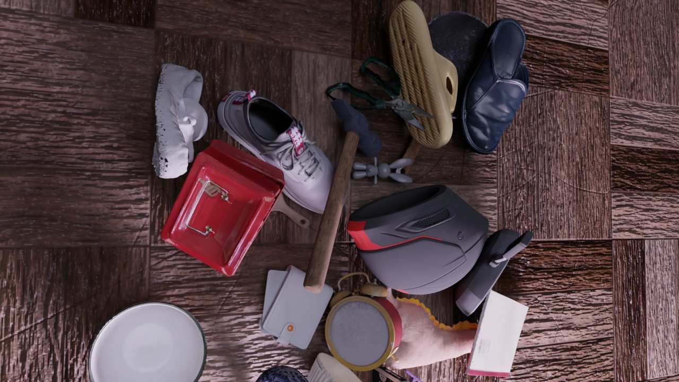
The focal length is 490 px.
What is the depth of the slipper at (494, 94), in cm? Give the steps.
Opposite edges: (522, 28), (471, 149)
Actual size parallel to the image plane ≈ 24.4 cm
Apparent size = √((522 - 471)² + (149 - 28)²) = 131 px
Depth = focal length · actual size / apparent size = 490 · 24.4 / 131 = 91.3 cm
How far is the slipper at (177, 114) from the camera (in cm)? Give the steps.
Opposite edges: (180, 65), (175, 178)
Actual size parallel to the image plane ≈ 15.3 cm
Apparent size = √((180 - 175)² + (178 - 65)²) = 113 px
Depth = focal length · actual size / apparent size = 490 · 15.3 / 113 = 66.3 cm
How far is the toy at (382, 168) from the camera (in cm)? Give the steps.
Opposite edges: (351, 176), (410, 177)
Actual size parallel to the image plane ≈ 10.7 cm
Apparent size = √((410 - 351)² + (177 - 176)²) = 59 px
Depth = focal length · actual size / apparent size = 490 · 10.7 / 59 = 88.9 cm
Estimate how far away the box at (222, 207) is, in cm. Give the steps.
Opposite edges: (252, 155), (195, 258)
Actual size parallel to the image plane ≈ 17.3 cm
Apparent size = √((252 - 195)² + (258 - 155)²) = 118 px
Depth = focal length · actual size / apparent size = 490 · 17.3 / 118 = 71.8 cm
